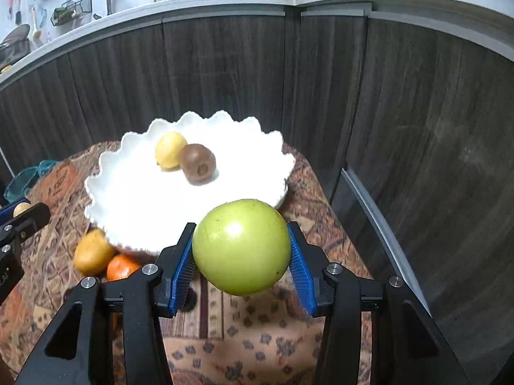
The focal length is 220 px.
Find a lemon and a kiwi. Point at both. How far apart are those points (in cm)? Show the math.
Lemon: at (171, 141), depth ≈ 33.4 cm
Kiwi: at (197, 161), depth ≈ 30.4 cm
Offset across the image ≈ 6.0 cm
Depth offset = 33.4 − 30.4 = 3.0 cm
Straight-line distance = √(offset across the image² + depth offset²) = √(6.0² + 3.0²) = 6.7 cm
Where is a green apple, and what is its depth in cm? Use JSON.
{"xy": [240, 243], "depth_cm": 8.5}
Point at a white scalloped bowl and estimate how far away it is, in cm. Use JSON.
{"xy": [142, 206], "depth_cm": 29.0}
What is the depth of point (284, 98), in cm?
75.1
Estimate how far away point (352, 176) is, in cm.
43.1
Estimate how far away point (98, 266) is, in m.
0.198
